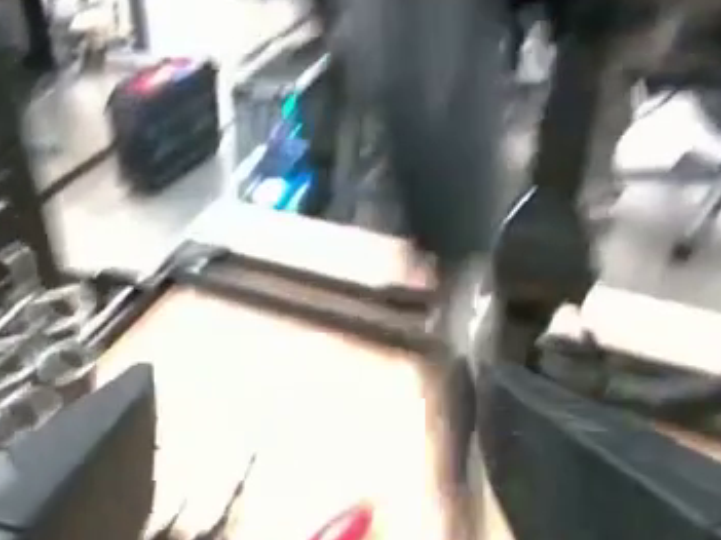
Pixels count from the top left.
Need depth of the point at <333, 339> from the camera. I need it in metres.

That's 0.679 metres.

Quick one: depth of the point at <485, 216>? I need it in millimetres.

Approximately 116 millimetres.

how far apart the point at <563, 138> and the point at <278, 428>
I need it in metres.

Around 0.336 metres.

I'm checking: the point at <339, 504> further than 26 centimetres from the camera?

Yes

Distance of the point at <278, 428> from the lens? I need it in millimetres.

It's roughly 578 millimetres from the lens.

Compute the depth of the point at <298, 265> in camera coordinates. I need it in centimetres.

The depth is 75.5 centimetres.

